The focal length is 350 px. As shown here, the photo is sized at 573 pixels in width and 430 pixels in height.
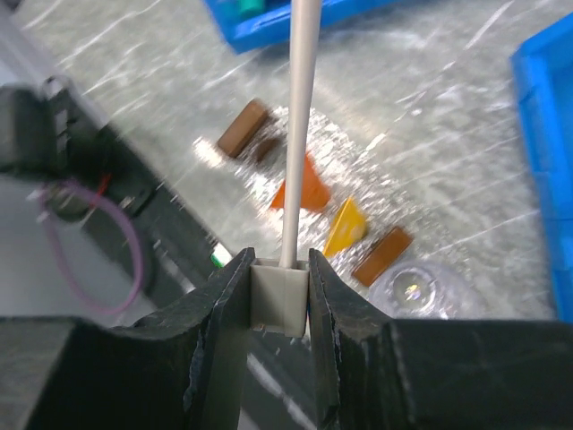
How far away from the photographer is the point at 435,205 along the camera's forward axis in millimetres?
360

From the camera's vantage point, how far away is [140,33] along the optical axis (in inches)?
17.60

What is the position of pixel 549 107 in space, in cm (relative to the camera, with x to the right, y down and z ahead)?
(21.2, -8.7, 28.8)

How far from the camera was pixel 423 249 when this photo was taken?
0.363 metres

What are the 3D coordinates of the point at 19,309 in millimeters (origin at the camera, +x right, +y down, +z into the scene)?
(-385, 136, 489)

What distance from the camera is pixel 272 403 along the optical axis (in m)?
0.397

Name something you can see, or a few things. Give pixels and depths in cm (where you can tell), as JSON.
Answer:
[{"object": "pale toothbrush", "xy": [300, 125], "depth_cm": 12.5}, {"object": "clear oval tray", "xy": [420, 290]}]

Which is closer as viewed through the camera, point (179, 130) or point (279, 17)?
point (279, 17)

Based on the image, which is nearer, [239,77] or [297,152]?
[297,152]

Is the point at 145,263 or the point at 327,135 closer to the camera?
the point at 327,135

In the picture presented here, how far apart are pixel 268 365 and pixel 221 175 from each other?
0.227 metres

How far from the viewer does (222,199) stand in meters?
0.418

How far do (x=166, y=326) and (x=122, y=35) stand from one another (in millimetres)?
501

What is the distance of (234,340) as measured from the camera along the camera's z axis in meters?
0.096

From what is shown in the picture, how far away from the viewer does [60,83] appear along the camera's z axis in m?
0.468

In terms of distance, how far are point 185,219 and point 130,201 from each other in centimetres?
7.8

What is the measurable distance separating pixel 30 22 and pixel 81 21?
8.6cm

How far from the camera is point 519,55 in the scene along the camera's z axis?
0.300 meters
